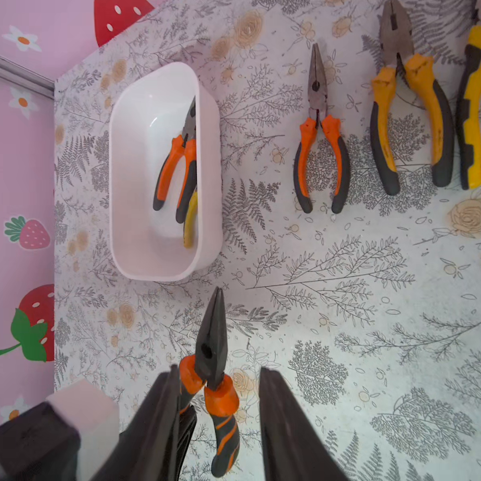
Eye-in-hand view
Operator: Does the orange-and-black pliers near [185, 142] appear on the left or right relative to the tool tip? Reply in plain English.
Robot: Horizontally, the orange-and-black pliers near [185, 142] are offset from the gripper to the left.
Operator: Does the glossy white storage box near [150, 254] appear on the left or right relative to the tool tip? Reply in plain English.
Robot: Horizontally, the glossy white storage box near [150, 254] is offset from the gripper to the left.
Operator: what's the forward distance to the glossy white storage box near [150, 254] from the fingertips along the gripper's axis
A rough figure will do. Reply in plain English.
Robot: The forward offset of the glossy white storage box near [150, 254] from the gripper's fingertips along the gripper's axis is 29 centimetres.
